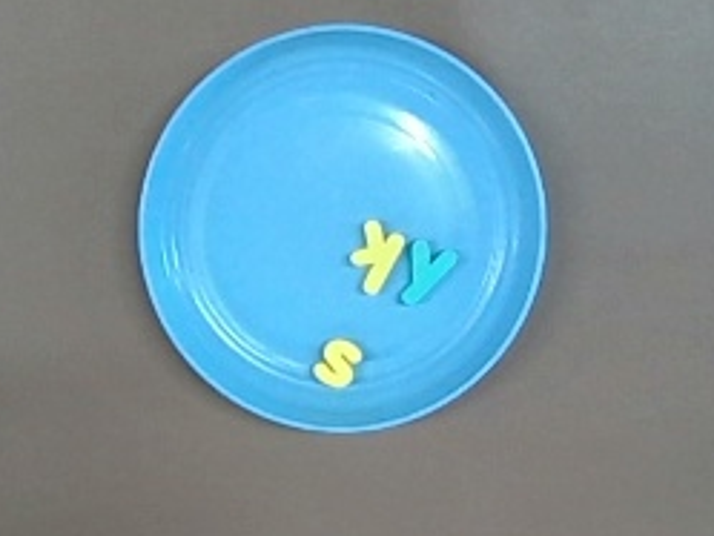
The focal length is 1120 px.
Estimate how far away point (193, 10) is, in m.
0.548
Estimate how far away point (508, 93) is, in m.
0.552
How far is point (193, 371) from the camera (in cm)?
57.5
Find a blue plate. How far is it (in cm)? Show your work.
Location: (276, 202)
Edge pixels: (139, 227), (546, 227)
Apparent size = 546 − 139 = 407 px
Actual size ≈ 19.7 cm
Depth = focal length × actual size / apparent size = 1120 × 19.7 / 407 = 54.2 cm
